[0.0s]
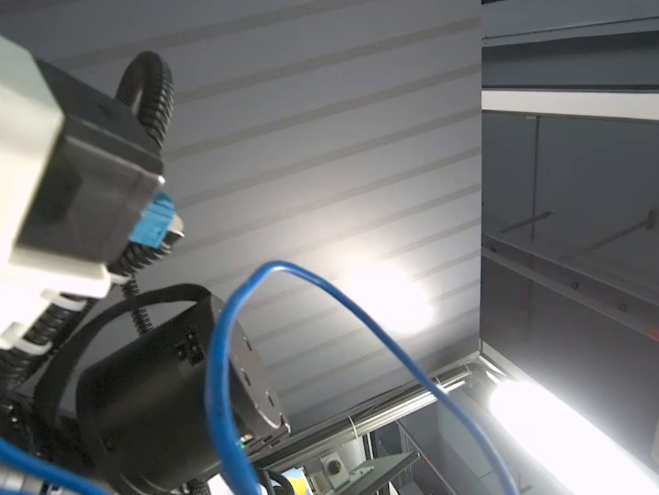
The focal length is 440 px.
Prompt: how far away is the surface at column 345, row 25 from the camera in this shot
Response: 23.6 inches

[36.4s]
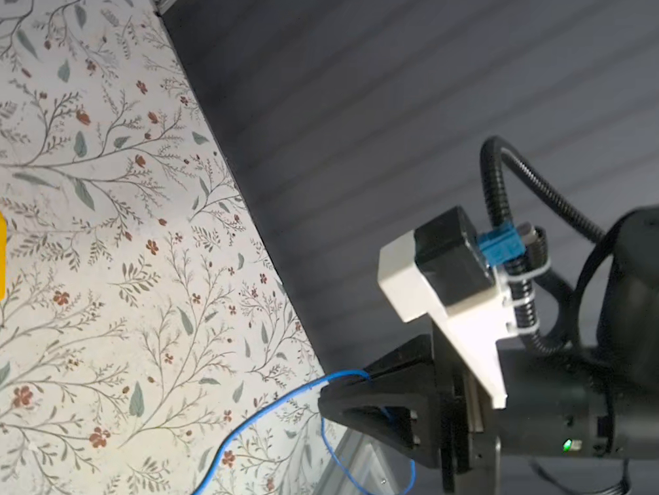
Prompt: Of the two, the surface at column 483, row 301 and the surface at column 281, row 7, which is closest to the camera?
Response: the surface at column 483, row 301

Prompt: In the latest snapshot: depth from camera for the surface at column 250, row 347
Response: 23.4 inches

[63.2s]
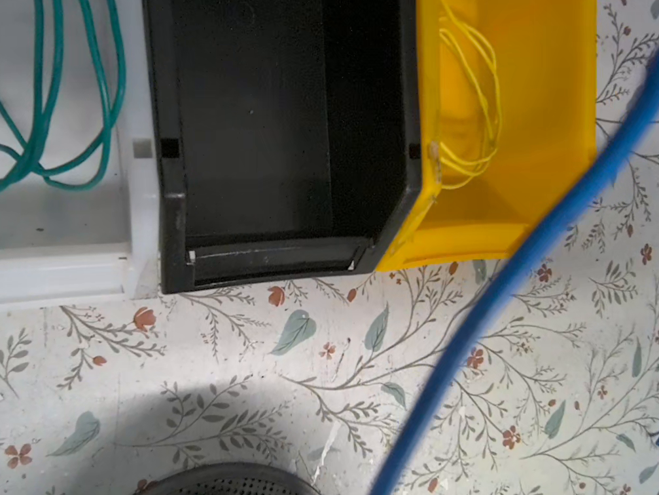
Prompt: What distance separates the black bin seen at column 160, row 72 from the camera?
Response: 6.5 inches

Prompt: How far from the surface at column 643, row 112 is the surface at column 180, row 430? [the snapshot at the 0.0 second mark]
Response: 78.0 inches

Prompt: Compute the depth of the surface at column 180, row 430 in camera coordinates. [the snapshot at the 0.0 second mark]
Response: 5.9 inches

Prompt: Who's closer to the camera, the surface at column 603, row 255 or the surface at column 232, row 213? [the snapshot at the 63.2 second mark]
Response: the surface at column 232, row 213

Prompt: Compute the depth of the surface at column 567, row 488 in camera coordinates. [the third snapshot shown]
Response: 15.2 inches

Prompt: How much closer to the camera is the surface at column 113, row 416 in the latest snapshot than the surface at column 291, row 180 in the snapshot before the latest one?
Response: 19.9 inches

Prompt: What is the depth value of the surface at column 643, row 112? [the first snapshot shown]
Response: 66.3 inches

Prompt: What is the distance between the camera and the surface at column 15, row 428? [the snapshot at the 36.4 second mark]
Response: 12.8 inches

